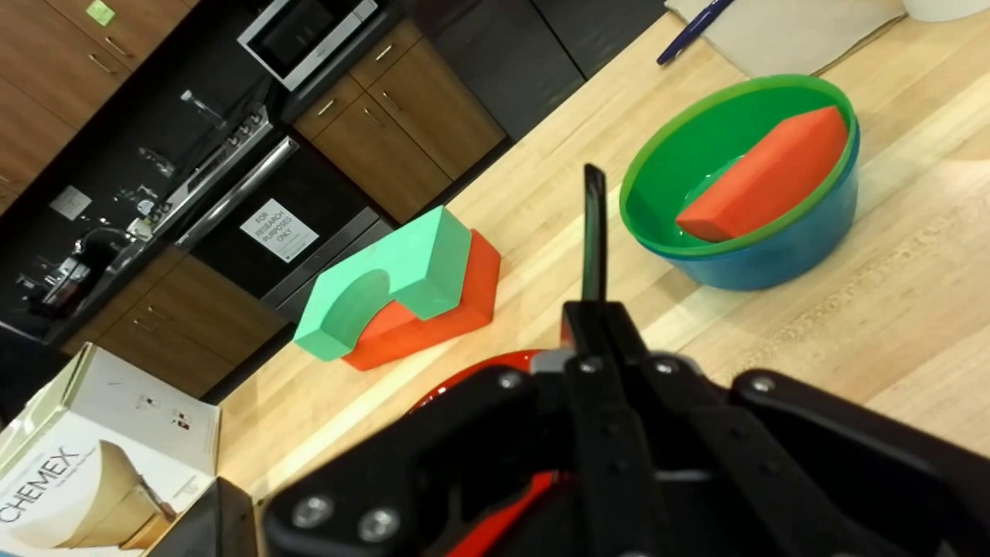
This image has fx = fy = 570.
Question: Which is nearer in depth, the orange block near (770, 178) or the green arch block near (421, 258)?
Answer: The orange block.

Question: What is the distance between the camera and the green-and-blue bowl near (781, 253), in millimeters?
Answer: 269 millimeters.

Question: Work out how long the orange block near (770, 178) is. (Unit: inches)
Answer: 3.2 inches.

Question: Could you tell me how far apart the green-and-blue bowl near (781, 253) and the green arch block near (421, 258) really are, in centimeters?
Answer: 23.1 centimeters.

